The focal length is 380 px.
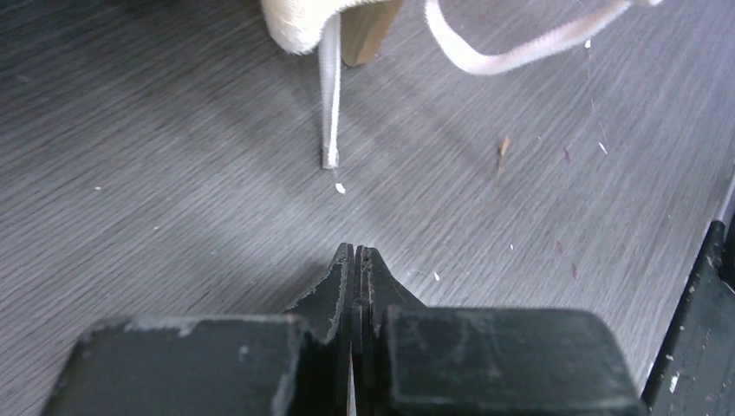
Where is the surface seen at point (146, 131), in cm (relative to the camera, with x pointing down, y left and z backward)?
(-3.2, 9.1, -15.3)

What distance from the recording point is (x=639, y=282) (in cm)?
22.3

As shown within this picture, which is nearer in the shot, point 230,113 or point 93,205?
point 93,205

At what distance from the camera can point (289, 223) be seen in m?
0.162

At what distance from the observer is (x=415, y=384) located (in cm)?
3.1

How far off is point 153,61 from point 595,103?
269mm

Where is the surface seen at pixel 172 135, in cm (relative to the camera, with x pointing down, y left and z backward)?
(-3.1, 8.2, -15.6)

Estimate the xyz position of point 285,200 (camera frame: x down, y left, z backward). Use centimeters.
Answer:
(-0.4, 3.6, -16.5)

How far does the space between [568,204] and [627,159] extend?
2.80 inches

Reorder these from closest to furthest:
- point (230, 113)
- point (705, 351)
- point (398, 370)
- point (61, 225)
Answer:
point (398, 370) < point (61, 225) < point (230, 113) < point (705, 351)

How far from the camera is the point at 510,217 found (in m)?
0.204

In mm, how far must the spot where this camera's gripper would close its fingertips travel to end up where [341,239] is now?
21

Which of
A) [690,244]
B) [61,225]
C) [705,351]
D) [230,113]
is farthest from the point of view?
[690,244]

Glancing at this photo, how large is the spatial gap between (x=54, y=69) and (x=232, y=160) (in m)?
0.077

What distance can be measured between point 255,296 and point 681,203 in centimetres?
28.8

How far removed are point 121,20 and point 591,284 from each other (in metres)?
0.270

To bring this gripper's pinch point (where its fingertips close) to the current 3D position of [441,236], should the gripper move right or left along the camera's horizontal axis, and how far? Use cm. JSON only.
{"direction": "right", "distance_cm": 4.0}

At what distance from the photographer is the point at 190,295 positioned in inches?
5.57

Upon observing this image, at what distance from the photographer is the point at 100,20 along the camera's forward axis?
160mm

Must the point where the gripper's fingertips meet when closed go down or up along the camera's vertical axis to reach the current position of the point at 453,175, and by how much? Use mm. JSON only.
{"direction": "up", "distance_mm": 36}

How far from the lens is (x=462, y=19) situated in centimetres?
23.7

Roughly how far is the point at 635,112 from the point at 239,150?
0.909 feet

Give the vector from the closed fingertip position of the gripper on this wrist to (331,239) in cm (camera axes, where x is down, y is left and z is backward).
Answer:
(-0.5, 1.3, -1.7)

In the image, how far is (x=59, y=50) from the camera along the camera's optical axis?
0.151 m

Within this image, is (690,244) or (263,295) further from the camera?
(690,244)

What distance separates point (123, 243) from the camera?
0.139 metres

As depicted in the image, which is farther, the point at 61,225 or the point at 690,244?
the point at 690,244
